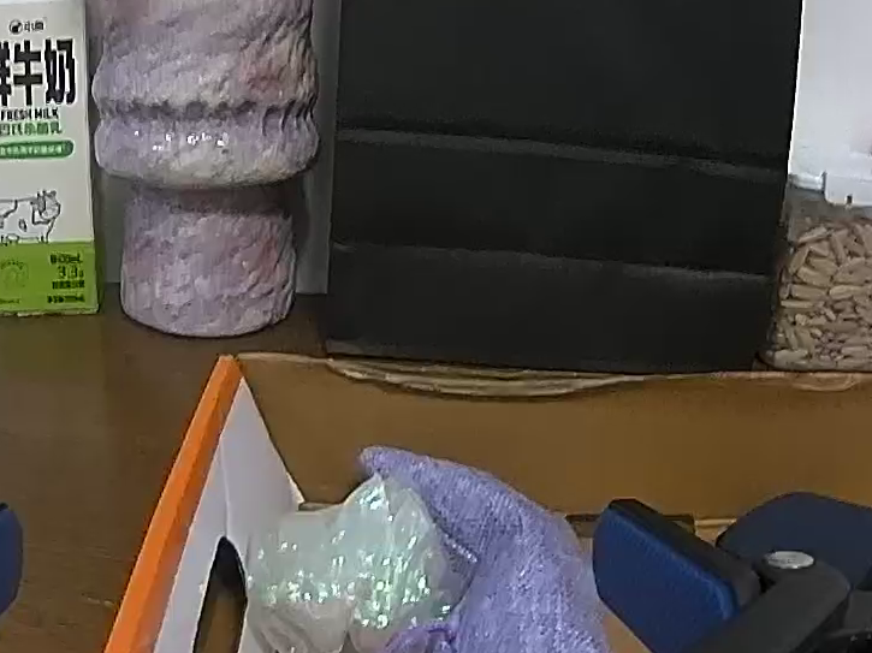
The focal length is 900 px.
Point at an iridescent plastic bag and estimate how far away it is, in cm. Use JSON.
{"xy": [353, 582], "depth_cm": 24.8}
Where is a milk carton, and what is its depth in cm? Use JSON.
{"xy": [30, 143], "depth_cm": 52.9}
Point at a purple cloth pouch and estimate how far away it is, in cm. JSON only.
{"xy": [509, 600], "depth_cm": 23.1}
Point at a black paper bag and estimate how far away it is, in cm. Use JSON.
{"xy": [569, 71], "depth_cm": 46.0}
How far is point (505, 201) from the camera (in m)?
0.485
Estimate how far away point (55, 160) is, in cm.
53.3
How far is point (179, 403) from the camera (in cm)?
46.1
